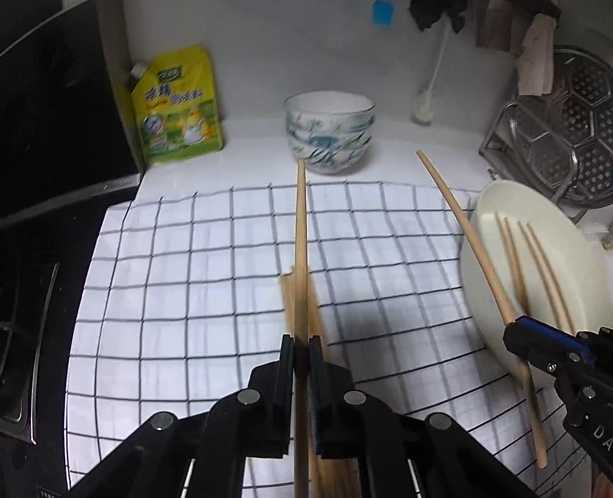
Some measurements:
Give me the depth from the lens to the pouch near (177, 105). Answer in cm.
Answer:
~34.4cm
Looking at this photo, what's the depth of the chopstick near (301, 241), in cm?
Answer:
~15.4cm
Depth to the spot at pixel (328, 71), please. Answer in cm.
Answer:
~37.6cm
